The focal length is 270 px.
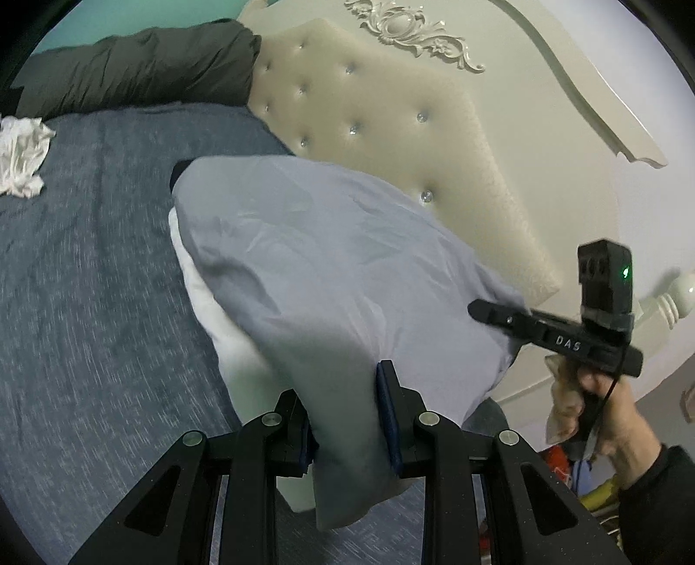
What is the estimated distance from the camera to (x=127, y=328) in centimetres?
20.2

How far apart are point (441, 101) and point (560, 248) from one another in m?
0.278

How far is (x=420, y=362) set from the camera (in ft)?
0.542

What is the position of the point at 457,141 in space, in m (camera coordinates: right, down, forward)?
(0.159, -0.231, 0.323)

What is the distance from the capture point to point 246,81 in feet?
1.578

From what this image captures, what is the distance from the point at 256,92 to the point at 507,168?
619 millimetres

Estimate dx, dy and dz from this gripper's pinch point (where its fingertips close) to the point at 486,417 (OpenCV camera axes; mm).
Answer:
(215, 149, 224)

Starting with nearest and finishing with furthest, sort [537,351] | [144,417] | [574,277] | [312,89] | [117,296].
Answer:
[144,417] < [117,296] < [574,277] < [537,351] < [312,89]

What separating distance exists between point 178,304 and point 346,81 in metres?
0.470

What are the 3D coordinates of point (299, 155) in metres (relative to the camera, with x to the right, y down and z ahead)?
(-0.103, -0.305, 0.512)

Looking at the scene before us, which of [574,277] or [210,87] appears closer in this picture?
[574,277]

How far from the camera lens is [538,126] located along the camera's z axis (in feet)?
0.810

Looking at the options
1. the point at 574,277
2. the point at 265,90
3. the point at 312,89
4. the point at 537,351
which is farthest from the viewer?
the point at 265,90

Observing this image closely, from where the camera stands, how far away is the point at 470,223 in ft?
1.161

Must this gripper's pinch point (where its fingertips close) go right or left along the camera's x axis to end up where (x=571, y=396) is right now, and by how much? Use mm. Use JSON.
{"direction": "right", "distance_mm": 203}

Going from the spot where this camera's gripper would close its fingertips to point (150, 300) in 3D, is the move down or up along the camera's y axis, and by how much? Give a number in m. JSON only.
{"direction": "up", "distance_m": 0.034}

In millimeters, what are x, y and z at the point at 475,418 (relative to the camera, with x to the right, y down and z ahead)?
(188, 176, 342)

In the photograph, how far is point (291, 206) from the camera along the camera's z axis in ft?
0.679

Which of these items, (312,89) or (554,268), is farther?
(312,89)

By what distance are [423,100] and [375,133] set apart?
10.4 centimetres

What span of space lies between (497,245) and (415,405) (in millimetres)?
335

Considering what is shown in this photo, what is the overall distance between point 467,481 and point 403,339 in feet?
0.392

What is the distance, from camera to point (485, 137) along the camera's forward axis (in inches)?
11.83

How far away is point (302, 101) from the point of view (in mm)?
456

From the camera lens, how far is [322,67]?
1.310 ft

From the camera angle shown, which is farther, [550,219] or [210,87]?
[210,87]

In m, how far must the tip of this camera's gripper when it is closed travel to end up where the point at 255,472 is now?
0.080
